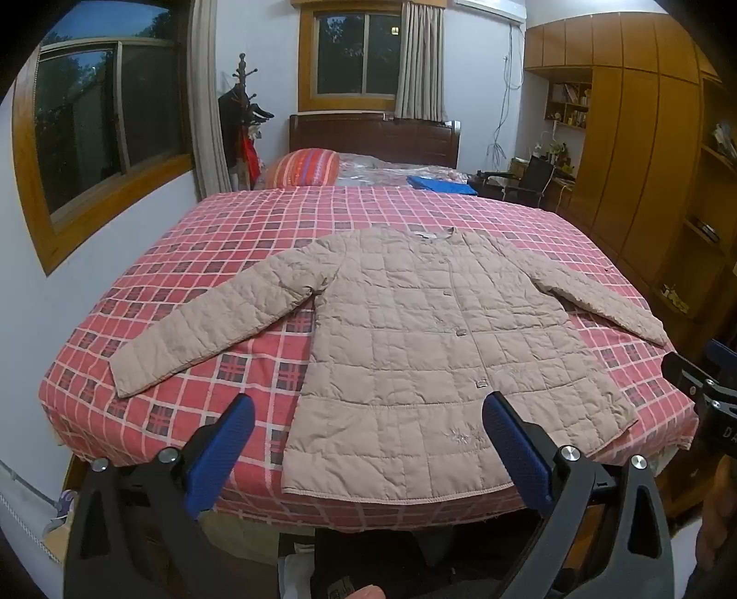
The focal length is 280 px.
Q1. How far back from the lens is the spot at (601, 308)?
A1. I'd estimate 47.3 cm.

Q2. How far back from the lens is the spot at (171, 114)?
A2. I'd estimate 115.2 cm.

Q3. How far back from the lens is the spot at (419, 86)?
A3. I'd estimate 239.4 cm.

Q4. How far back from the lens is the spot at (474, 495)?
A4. I'd estimate 23.6 cm.

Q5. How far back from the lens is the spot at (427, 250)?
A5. I'd estimate 59.5 cm.

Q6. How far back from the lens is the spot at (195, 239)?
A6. I'd estimate 64.6 cm.

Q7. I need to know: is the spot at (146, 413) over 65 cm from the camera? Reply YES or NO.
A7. NO

